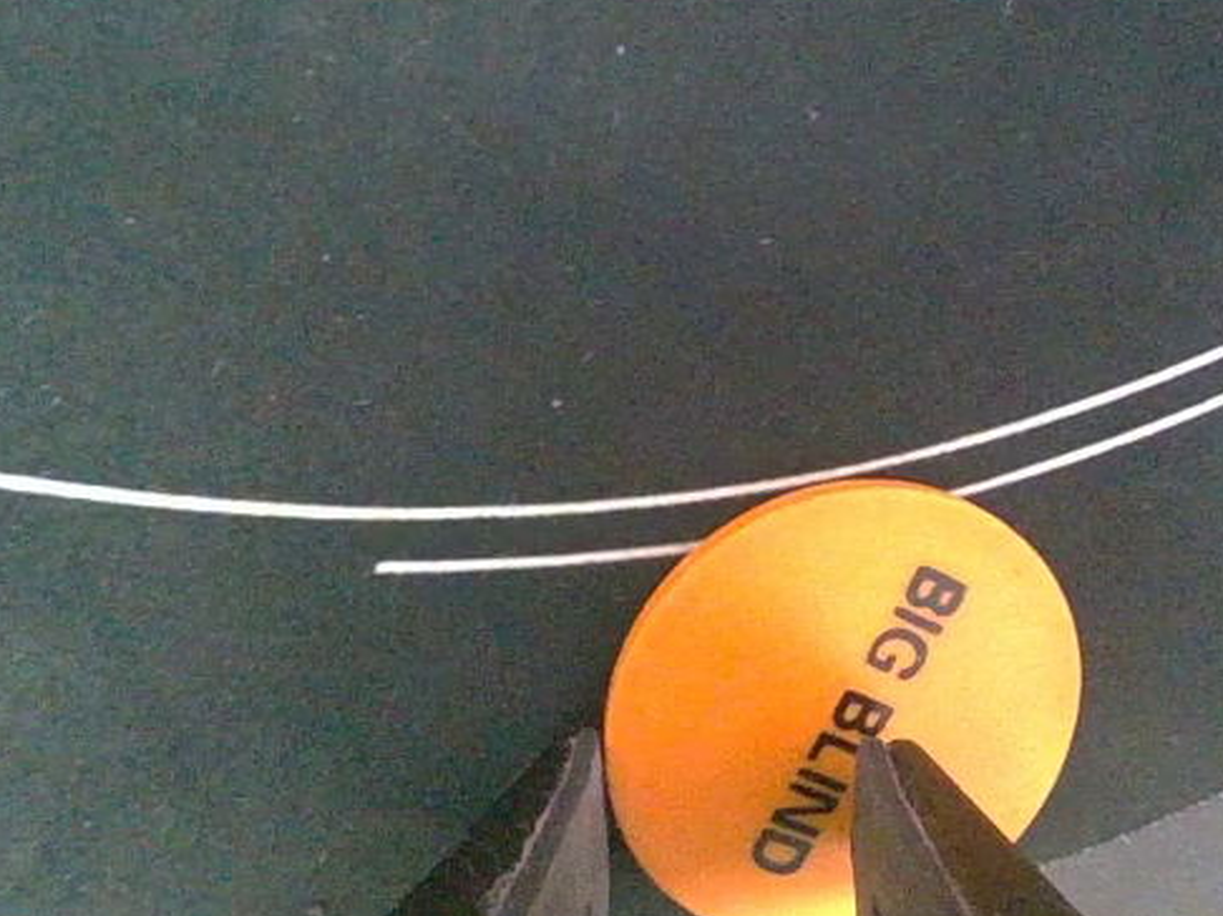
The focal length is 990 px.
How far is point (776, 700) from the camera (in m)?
0.09
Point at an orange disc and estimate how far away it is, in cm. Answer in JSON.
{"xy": [874, 607], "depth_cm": 9.2}
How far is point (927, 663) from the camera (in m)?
0.09
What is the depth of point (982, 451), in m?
0.10
